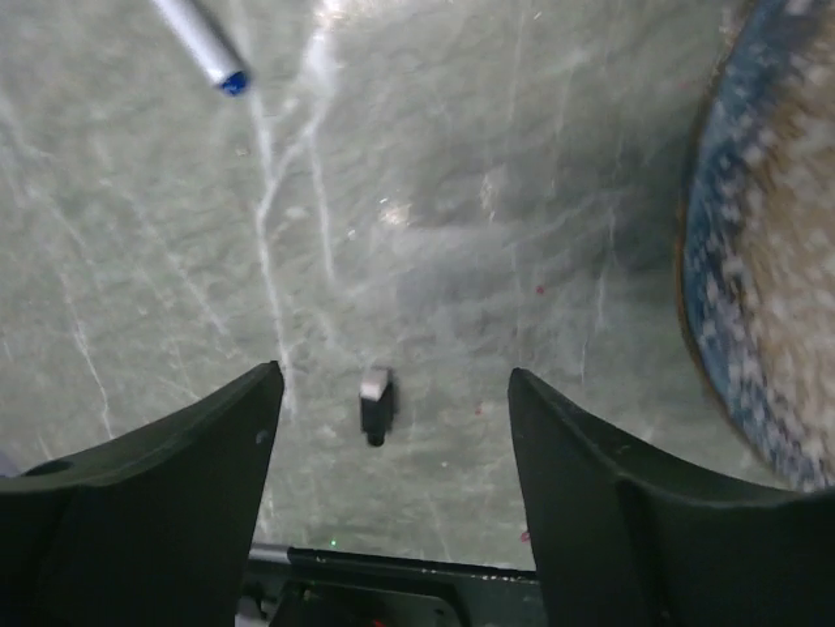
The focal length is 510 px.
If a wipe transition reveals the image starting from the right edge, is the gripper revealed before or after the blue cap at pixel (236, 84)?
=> before
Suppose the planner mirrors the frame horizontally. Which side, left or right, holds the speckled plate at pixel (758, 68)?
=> left
